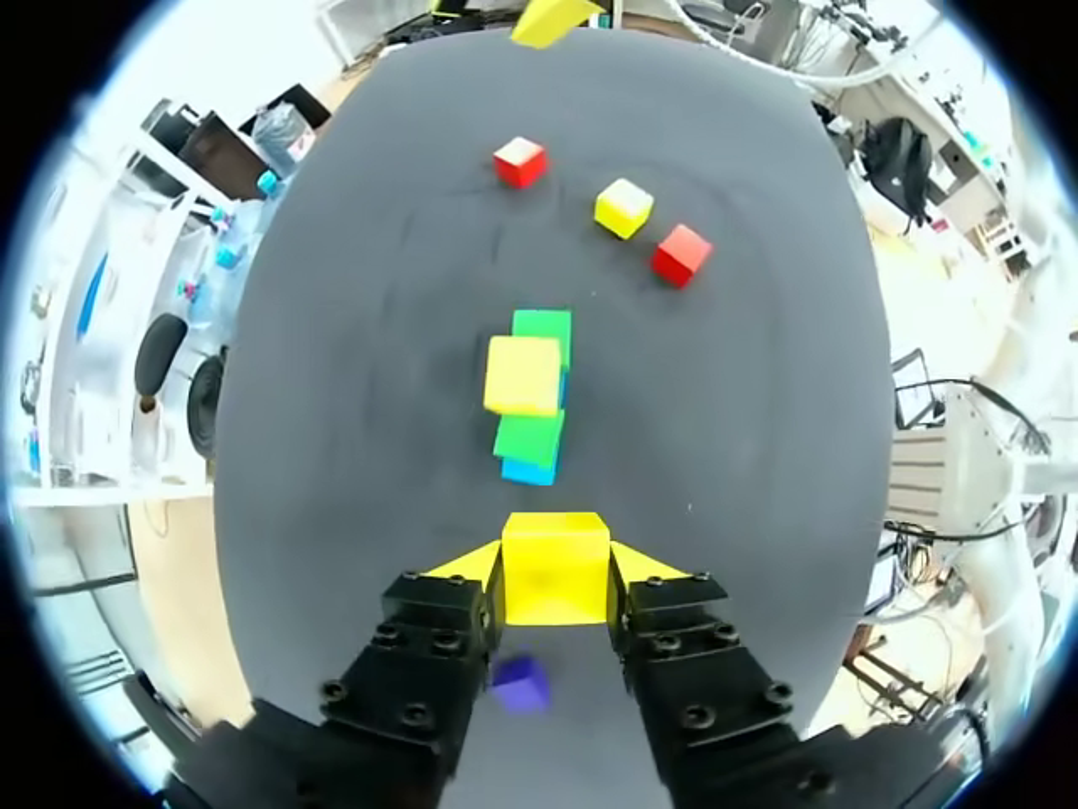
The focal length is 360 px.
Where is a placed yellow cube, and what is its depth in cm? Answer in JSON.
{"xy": [624, 206], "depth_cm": 21.8}
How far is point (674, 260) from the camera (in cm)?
21.6
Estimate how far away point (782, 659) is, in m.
0.206
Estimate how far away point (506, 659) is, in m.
0.219
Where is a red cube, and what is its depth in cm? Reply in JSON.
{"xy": [683, 251], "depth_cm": 21.3}
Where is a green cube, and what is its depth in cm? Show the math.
Pixel: (526, 439)
Opposite edges: (499, 429), (558, 440)
Size in pixels = sqrt((558 - 499)^2 + (440 - 429)^2) = 60 px
Actual size: about 3.1 cm
Depth = focal length * actual size / size in pixels = 360 * 3.1 / 60 = 18.6 cm
